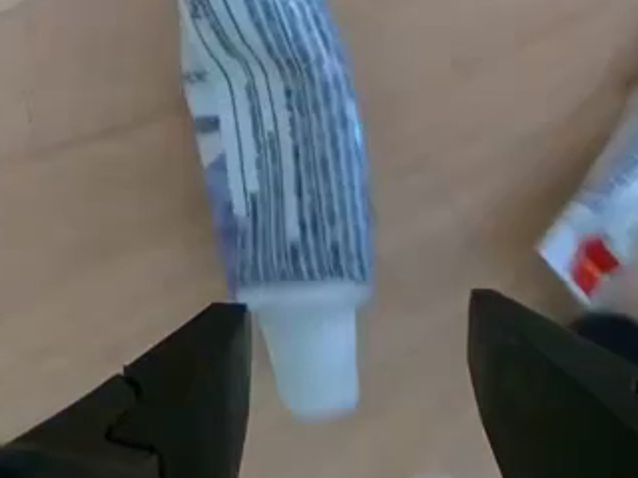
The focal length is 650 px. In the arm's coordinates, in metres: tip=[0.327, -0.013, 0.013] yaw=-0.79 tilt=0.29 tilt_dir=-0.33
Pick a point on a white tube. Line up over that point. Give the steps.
White tube: pixel (262, 50)
Going straight down, the gripper lands at: (350, 306)
Offset right in the image ≈ -0.015 m
Offset up in the image ≈ 0.043 m
Image right, in the arm's axes = (cos(yaw), sin(yaw)) = (cos(-0.79), sin(-0.79)) = (0.704, -0.710)
Image up, in the arm's axes = (-sin(yaw), cos(yaw)) = (0.710, 0.704)
Move = offset right × image right + offset up × image up = -0.015 × (0.704, -0.710) + 0.043 × (0.710, 0.704) = (0.020, 0.041) m
Goal = tip + move = (0.327, -0.013) + (0.020, 0.041) = (0.347, 0.028) m
Distance to move = √(0.020² + 0.041²) = 0.046 m
Lined up to begin with (within 0.02 m)? 0.046 ≥ 0.02, so no
